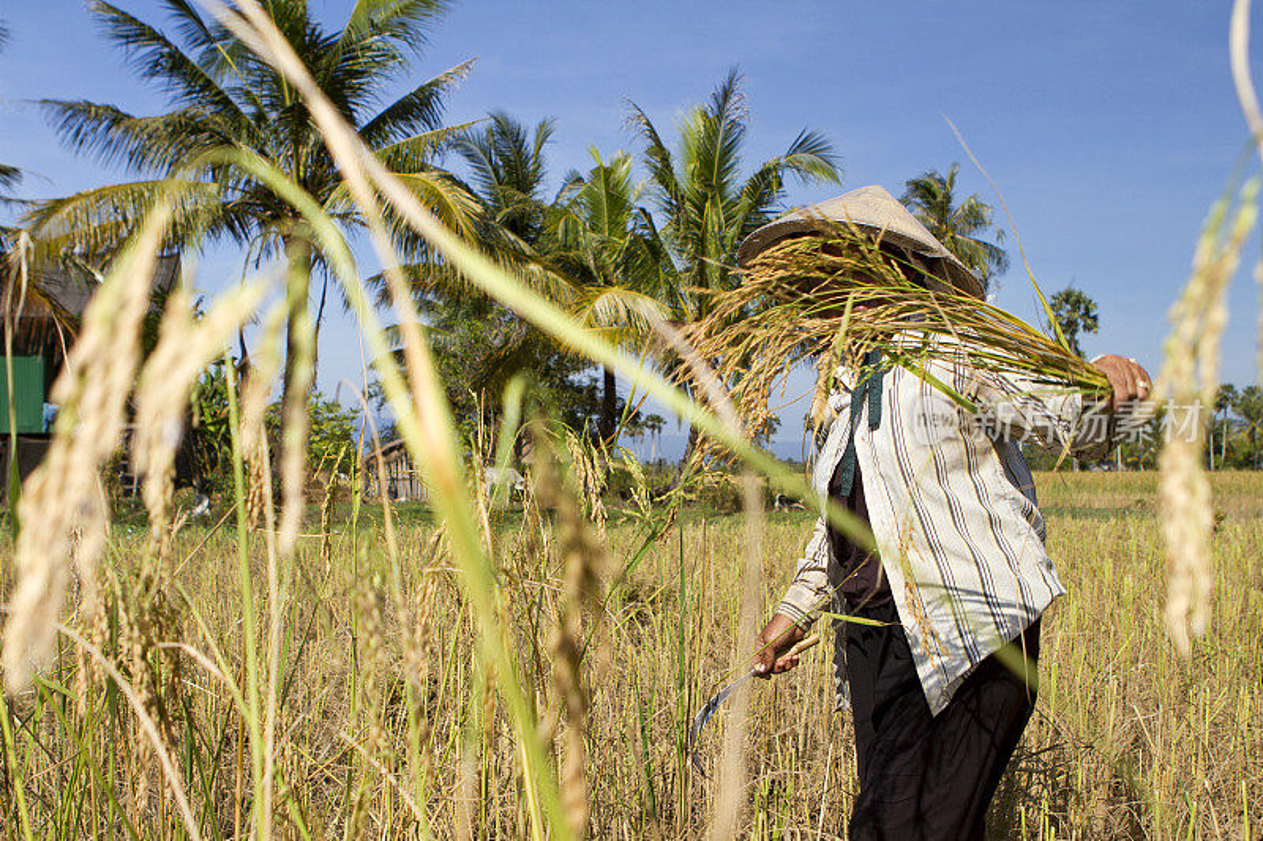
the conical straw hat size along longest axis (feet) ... 1.3
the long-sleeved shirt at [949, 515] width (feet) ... 1.4
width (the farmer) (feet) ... 1.4
